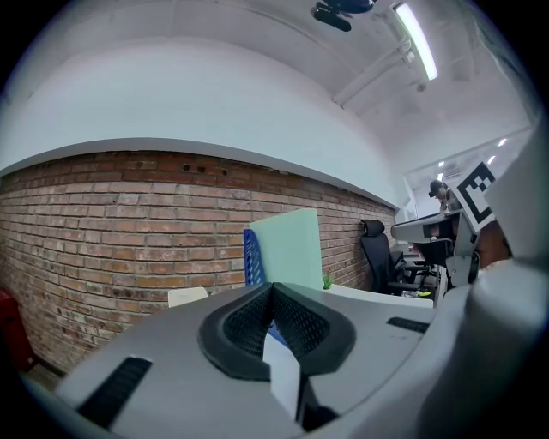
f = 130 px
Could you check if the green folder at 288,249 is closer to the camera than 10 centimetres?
No.
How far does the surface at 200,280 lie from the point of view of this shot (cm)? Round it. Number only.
48
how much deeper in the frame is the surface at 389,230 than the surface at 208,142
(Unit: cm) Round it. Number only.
128
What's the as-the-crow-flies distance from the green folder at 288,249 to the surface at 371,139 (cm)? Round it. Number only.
257
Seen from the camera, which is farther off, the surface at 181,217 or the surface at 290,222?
surface at 181,217
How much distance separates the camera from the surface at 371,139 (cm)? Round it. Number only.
167
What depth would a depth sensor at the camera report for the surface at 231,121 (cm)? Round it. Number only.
51
